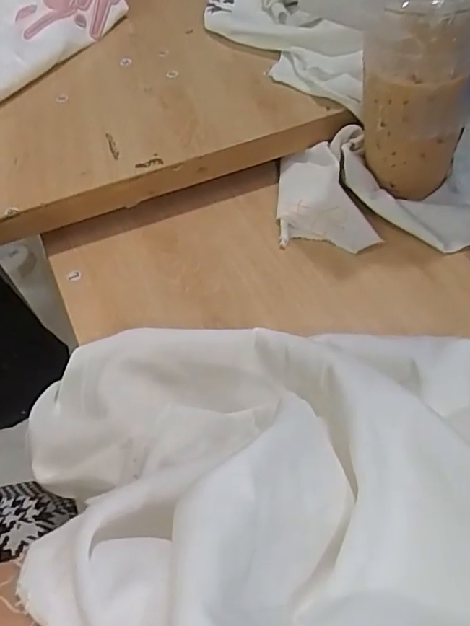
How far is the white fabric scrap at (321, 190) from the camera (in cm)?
40.8
